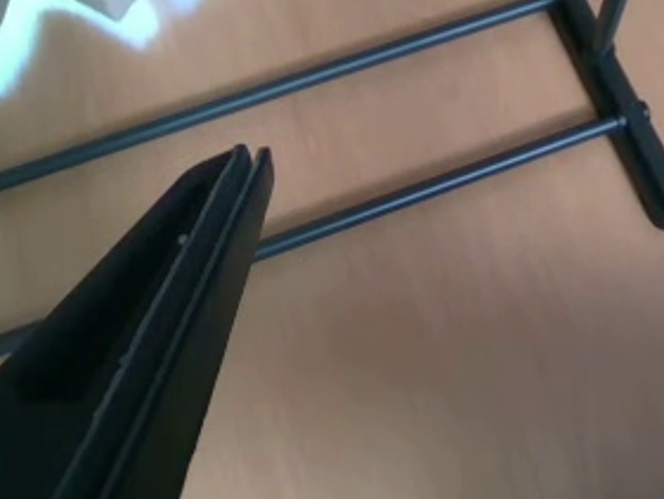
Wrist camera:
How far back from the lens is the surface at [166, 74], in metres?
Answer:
0.896 metres
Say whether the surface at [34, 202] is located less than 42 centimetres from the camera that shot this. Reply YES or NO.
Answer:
NO
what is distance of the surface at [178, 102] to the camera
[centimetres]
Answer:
88.4 centimetres
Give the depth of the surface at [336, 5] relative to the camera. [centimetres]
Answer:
89.3 centimetres
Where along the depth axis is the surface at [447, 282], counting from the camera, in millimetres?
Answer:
773 millimetres
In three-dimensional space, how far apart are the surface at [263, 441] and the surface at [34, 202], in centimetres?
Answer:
35.1 centimetres
